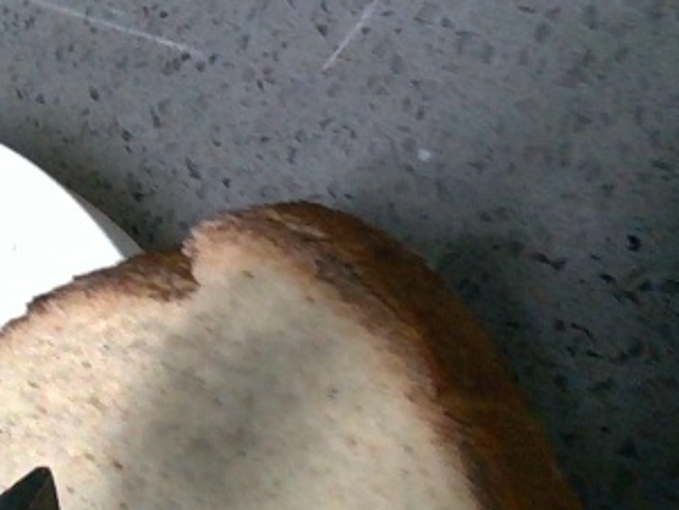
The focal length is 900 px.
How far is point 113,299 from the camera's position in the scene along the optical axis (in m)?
0.113

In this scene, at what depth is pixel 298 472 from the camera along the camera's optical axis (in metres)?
0.095

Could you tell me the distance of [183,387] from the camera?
0.106 metres

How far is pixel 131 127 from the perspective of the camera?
0.161m

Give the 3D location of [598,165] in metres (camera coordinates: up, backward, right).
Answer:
(0.011, -0.115, 0.033)

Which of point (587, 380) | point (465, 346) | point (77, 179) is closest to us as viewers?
point (465, 346)

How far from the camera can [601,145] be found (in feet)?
0.378

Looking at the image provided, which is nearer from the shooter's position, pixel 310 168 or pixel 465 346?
pixel 465 346

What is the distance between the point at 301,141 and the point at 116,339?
0.149ft

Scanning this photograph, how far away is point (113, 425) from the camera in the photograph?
0.114 meters

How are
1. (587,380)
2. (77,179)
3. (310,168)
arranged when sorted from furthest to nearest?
(77,179) > (310,168) > (587,380)

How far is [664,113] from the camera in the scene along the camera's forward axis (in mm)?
111

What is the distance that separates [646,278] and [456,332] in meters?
0.033

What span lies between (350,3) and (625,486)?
7.9cm

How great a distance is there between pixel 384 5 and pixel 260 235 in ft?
0.168

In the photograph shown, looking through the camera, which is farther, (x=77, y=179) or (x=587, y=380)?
(x=77, y=179)

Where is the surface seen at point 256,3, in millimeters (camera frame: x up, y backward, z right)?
(41, -147, -13)

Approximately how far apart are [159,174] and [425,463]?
0.292 ft

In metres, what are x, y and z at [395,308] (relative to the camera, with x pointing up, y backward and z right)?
(-0.005, -0.090, 0.006)

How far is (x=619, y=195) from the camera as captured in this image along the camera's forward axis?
0.114m

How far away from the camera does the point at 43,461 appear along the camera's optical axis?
124mm

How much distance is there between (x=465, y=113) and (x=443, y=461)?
2.27 inches
